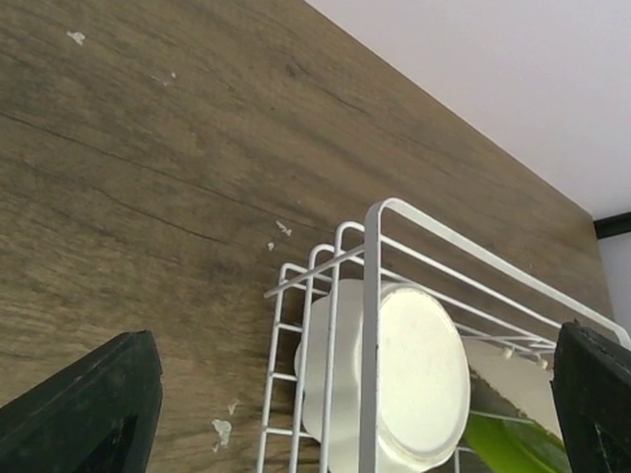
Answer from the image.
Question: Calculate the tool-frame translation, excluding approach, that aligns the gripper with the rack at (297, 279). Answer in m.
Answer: Aligning the claw with the rack at (297, 279) in gripper coordinates takes 0.036m left and 0.126m down.

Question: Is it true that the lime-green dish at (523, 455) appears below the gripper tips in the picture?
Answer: Yes.

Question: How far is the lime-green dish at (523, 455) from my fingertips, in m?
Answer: About 0.357m straight-line.

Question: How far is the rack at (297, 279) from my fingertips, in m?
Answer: About 0.234m straight-line.

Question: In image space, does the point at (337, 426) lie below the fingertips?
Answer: Yes.

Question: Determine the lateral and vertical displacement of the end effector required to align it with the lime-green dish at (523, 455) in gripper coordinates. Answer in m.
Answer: It's 0.127m right and 0.279m down in the gripper's frame.

